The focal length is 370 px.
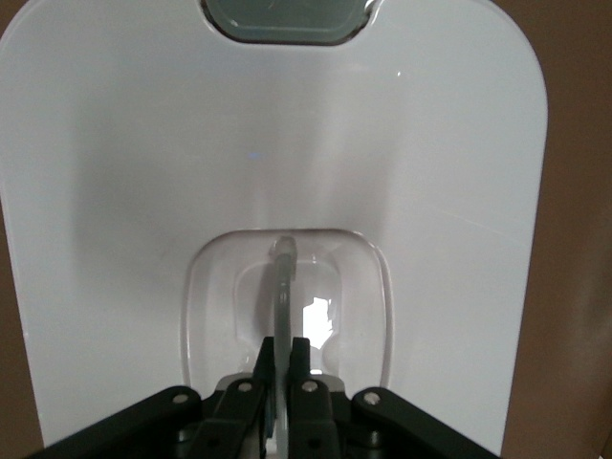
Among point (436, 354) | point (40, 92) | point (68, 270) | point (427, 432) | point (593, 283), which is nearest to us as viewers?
point (427, 432)

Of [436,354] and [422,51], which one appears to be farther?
[436,354]

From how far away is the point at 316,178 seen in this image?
199mm

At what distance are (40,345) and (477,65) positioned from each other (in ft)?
0.881

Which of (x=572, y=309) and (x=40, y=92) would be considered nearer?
(x=40, y=92)

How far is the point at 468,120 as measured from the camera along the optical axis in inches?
7.59

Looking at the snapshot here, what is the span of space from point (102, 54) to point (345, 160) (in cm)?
12.7

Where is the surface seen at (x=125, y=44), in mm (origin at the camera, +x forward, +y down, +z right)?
(173, -89, -86)

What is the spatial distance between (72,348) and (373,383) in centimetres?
17.2

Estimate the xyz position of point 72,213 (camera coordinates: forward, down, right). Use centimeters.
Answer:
(18.7, -1.0, -12.1)

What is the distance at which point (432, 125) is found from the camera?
195 mm

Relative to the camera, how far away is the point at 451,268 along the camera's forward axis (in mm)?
212

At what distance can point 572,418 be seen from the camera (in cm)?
46.2

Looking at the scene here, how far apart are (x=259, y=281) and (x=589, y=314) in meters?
0.424

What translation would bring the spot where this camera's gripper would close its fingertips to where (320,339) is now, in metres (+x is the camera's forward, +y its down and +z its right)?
(0.050, -0.001, 0.017)

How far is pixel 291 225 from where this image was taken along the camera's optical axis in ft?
0.666

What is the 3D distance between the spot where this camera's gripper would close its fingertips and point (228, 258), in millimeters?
71

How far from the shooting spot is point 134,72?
0.177 m

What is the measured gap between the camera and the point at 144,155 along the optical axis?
0.187m

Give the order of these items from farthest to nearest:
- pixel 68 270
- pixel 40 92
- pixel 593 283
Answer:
1. pixel 593 283
2. pixel 68 270
3. pixel 40 92

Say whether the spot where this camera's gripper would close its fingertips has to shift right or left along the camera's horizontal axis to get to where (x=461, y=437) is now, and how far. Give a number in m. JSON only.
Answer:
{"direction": "right", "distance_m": 0.049}

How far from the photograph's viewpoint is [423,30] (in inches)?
7.04

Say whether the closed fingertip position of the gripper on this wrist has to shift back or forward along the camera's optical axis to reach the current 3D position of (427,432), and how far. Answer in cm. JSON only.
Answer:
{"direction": "back", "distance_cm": 6.8}

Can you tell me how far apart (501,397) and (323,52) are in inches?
9.04

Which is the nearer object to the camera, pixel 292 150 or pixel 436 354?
pixel 292 150

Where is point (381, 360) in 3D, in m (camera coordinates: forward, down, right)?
(0.221, 0.076, 0.043)

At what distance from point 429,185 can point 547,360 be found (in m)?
0.364
